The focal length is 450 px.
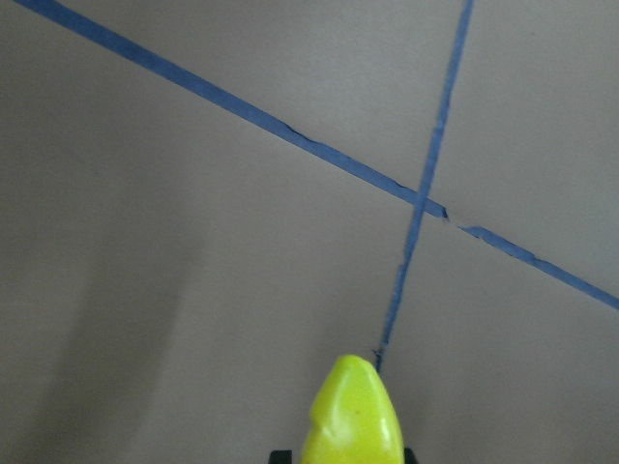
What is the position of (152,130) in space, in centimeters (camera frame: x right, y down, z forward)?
(-8.4, -5.6, 24.1)

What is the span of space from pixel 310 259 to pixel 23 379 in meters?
0.159

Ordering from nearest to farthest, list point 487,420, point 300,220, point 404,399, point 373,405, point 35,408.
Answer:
point 373,405 → point 35,408 → point 300,220 → point 404,399 → point 487,420

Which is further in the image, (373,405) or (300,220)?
(300,220)

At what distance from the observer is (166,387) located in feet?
0.780

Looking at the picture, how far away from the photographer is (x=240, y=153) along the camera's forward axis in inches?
10.19

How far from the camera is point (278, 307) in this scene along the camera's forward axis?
0.865 ft

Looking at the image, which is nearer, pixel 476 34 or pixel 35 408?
pixel 35 408

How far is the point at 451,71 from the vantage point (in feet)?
1.057

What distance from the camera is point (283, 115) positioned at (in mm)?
270

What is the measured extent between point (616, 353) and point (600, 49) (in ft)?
0.860

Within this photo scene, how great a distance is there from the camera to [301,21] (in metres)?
0.278

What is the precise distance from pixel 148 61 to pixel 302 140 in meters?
0.095

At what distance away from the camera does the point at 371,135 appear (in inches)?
11.57

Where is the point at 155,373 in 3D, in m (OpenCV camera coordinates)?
(-0.081, 0.073, 0.236)

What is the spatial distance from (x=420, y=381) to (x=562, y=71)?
278 millimetres

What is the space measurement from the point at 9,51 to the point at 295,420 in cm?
24.5

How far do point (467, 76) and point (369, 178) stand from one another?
116 millimetres

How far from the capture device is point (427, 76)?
314 mm

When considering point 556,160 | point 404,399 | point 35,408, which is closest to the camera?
point 35,408

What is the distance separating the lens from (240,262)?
256 mm

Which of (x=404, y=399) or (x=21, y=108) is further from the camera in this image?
(x=404, y=399)

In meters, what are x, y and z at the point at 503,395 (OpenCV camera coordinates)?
(0.140, 0.117, 0.326)
